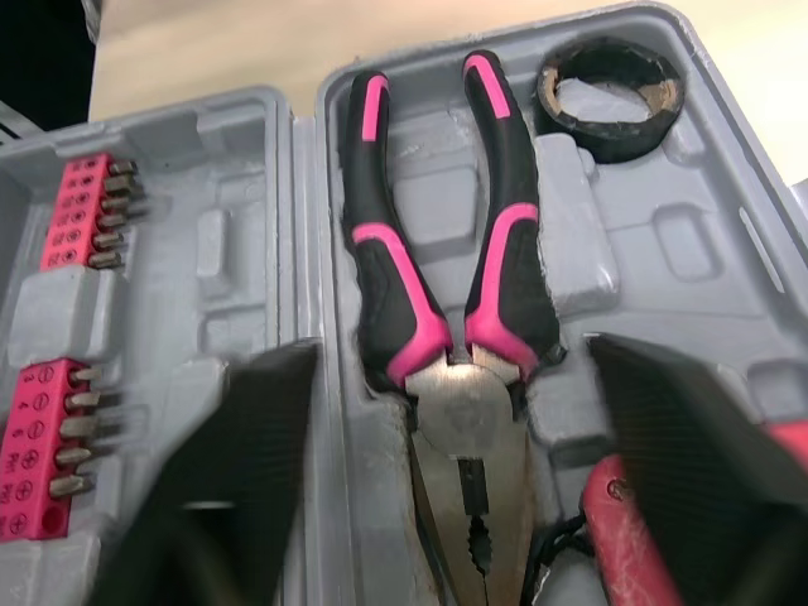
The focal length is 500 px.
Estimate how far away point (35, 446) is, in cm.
12.8
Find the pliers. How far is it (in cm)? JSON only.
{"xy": [472, 480], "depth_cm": 11.2}
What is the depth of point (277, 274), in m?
0.136
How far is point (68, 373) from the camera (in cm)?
13.8
